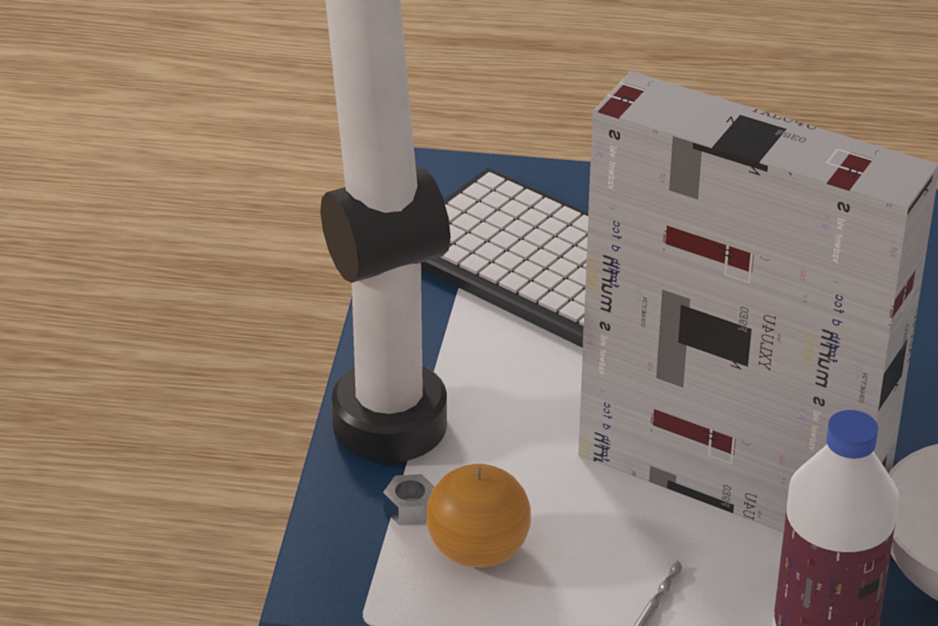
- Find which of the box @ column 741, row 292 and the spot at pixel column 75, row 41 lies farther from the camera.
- The spot at pixel column 75, row 41
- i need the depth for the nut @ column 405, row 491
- 162 centimetres
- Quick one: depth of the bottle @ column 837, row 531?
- 142 centimetres
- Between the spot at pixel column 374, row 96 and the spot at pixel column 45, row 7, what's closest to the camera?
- The spot at pixel column 374, row 96
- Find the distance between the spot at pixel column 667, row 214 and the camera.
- 149 centimetres
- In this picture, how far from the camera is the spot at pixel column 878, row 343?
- 146 centimetres
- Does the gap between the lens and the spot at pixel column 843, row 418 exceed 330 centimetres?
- No
